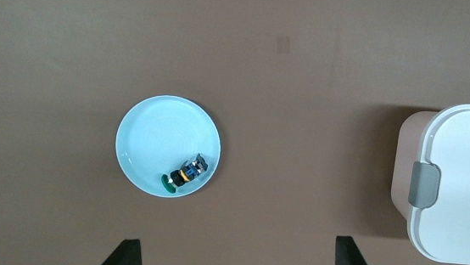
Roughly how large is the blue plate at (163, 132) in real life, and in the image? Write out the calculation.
Actual size ≈ 18.6 cm
Edges: (115, 146), (220, 146)
Apparent size = 220 - 115 = 105 px
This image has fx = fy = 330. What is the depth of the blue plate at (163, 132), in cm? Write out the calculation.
Depth = focal length · actual size / apparent size = 330 · 18.6 / 105 = 58.5 cm
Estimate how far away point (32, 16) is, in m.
0.563
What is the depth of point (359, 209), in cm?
62.2
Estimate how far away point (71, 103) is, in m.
0.584
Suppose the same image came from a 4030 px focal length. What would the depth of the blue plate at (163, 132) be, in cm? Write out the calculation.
Depth = focal length · actual size / apparent size = 4030 · 18.6 / 105 = 713.9 cm
